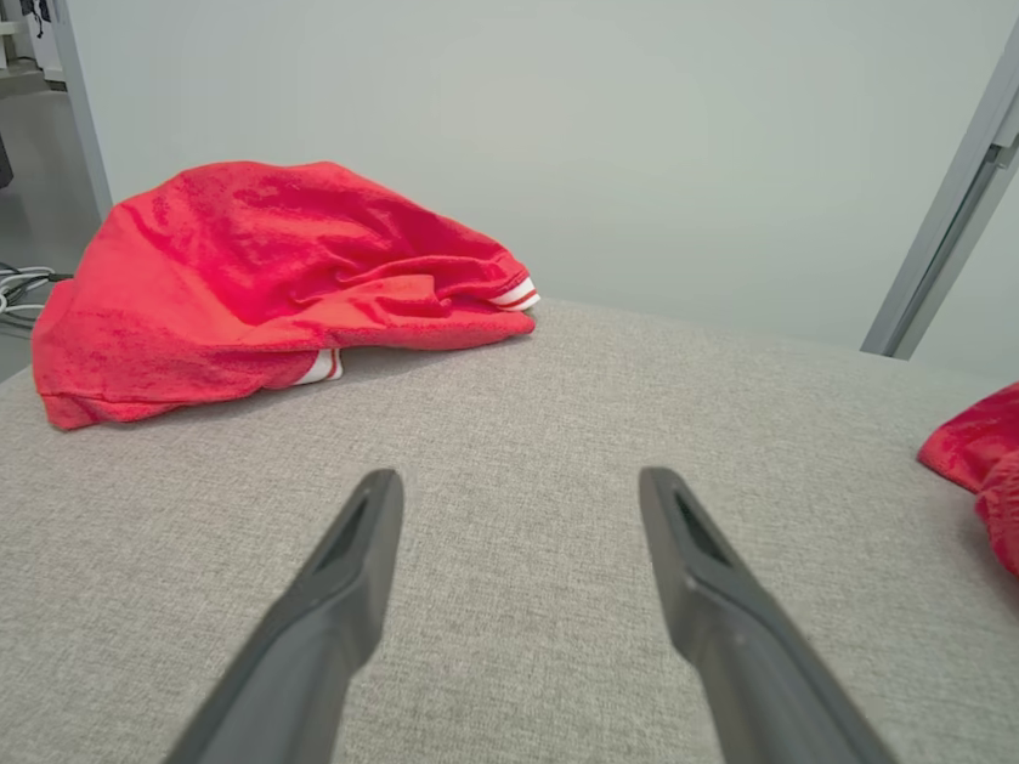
Along its longest axis, the red cloth at [262, 266] measures 225 millimetres.
The distance from the camera to the red cloth at [262, 266] is 322 millimetres.
